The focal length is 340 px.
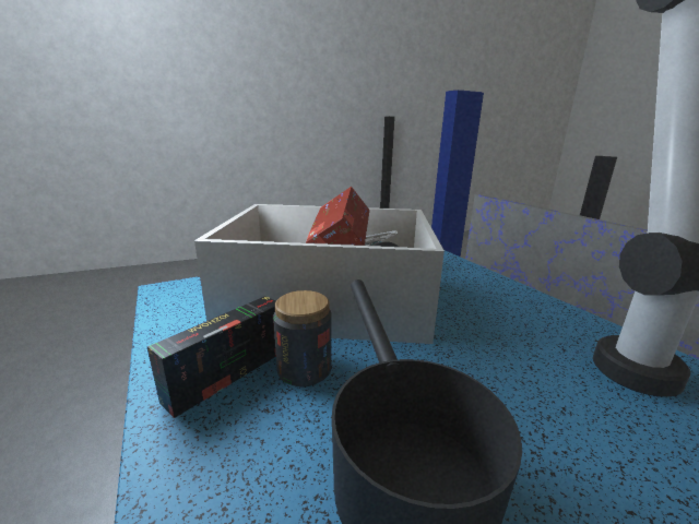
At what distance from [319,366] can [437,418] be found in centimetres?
16.8

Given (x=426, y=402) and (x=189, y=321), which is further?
(x=189, y=321)

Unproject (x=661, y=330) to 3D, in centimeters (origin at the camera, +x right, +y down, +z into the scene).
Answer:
(42.8, 9.4, 47.4)

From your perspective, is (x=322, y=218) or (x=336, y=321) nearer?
(x=336, y=321)

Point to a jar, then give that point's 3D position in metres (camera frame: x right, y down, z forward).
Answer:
(303, 337), at (-0.061, 0.100, 0.455)

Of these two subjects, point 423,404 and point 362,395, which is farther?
point 423,404

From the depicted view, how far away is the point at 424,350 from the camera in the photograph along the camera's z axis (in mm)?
577

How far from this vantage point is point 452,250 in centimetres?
253.8

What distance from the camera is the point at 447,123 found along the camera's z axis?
7.280 feet

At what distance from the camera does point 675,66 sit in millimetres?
434

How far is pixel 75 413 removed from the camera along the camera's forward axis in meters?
1.326

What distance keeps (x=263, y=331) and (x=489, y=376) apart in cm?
34.8

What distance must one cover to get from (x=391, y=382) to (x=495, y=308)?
0.408 metres

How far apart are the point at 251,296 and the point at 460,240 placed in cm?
219.7

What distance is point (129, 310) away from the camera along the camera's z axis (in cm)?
206.8

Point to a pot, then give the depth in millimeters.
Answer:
[419, 441], 404 millimeters

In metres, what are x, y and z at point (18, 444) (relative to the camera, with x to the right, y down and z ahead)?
(-1.144, 0.632, 1.191)

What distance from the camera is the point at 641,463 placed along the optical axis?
0.387 metres

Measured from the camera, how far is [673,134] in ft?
1.442

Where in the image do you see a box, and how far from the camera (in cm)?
(212, 355), 45.6 cm
